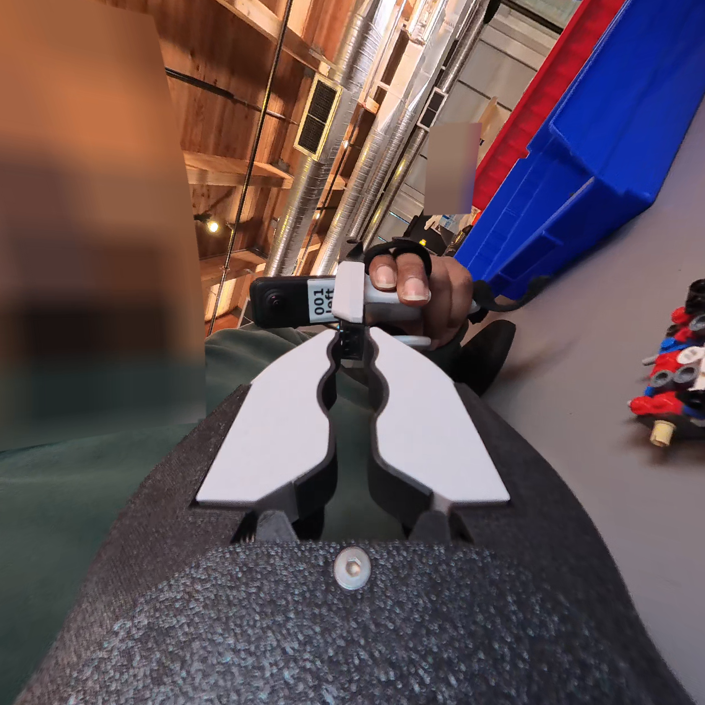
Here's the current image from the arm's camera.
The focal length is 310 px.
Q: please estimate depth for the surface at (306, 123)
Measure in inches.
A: 127.6 in.
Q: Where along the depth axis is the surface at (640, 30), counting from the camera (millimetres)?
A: 273 mm.
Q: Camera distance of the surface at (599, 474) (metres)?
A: 0.136 m.
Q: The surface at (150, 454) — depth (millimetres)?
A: 231 mm.
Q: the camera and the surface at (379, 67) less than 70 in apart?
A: No.
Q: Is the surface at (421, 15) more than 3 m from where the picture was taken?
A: Yes.
